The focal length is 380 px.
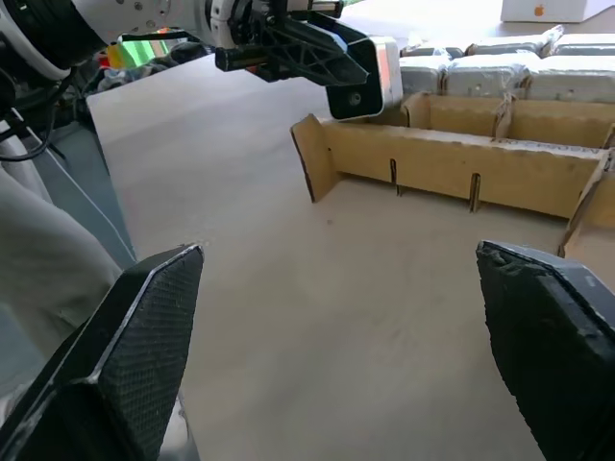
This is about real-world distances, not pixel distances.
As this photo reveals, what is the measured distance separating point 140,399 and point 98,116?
22.14 inches

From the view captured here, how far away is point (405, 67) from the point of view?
0.240 m

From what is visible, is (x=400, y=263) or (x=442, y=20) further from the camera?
(x=442, y=20)

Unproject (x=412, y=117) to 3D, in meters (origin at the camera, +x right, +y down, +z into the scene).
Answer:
(0.062, -0.065, 0.215)

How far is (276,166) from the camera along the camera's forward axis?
0.937 ft

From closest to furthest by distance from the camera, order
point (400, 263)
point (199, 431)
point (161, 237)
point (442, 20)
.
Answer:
point (199, 431) → point (400, 263) → point (161, 237) → point (442, 20)

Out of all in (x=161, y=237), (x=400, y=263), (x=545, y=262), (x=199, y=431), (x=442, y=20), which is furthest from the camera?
(x=442, y=20)

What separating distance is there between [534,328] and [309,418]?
0.089 metres

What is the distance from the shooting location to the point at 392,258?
189mm

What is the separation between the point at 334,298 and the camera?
0.577 feet

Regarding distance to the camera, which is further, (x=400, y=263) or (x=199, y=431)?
(x=400, y=263)

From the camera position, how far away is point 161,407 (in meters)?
0.071

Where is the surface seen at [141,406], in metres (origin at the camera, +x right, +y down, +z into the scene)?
(-0.028, 0.030, 0.064)

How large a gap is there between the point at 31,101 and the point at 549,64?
0.362m

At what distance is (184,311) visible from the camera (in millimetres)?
85

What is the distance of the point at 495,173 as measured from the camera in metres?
0.180

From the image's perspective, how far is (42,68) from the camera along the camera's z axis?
26.5 cm

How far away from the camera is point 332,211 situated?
23.0cm

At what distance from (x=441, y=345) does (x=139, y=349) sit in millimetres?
119

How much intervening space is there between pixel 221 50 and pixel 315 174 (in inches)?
3.71

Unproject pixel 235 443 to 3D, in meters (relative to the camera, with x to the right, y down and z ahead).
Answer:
(-0.024, 0.075, 0.132)

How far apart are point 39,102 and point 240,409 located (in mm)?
301
